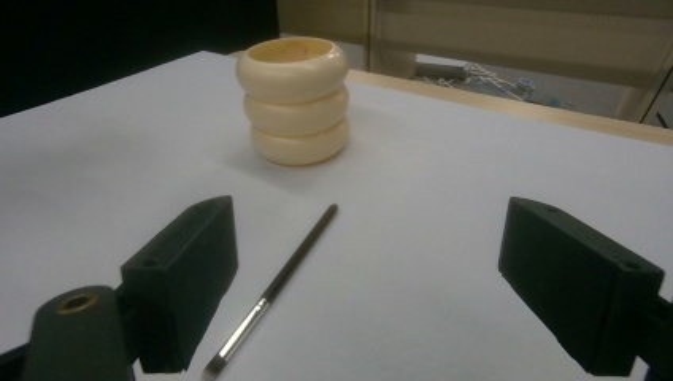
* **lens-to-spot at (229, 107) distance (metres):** 0.456
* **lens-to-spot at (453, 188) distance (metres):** 0.305
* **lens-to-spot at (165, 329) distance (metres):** 0.066
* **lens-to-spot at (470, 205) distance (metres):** 0.286
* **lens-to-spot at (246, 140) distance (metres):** 0.387
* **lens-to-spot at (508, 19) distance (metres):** 1.400
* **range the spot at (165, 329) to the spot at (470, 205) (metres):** 0.263
